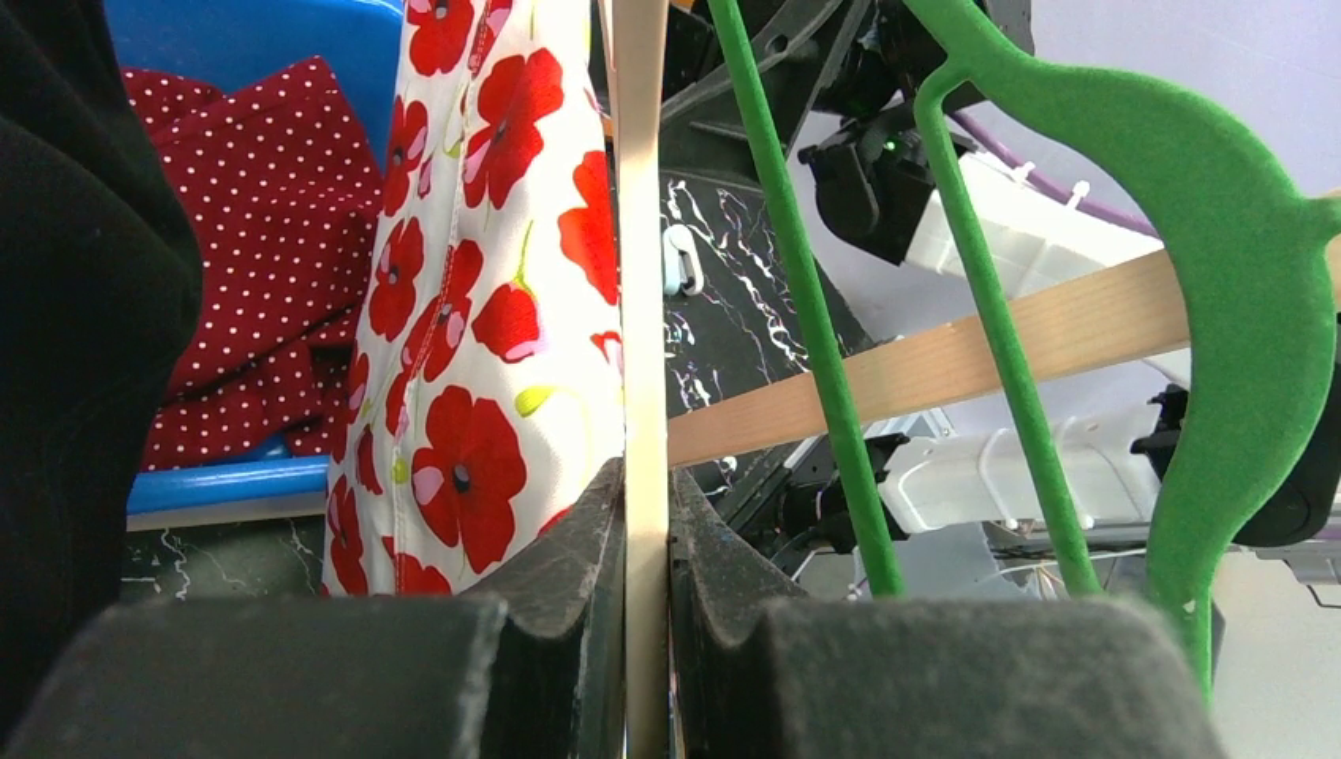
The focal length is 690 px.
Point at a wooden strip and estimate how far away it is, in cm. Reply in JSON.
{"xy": [1106, 320], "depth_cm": 18.0}
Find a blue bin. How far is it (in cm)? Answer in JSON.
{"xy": [211, 40], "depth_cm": 41.6}
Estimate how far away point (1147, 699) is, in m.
0.030
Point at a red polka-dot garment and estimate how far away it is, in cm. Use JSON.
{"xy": [263, 149], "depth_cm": 41.0}
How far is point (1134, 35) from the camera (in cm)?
52.7
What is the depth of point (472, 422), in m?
0.210
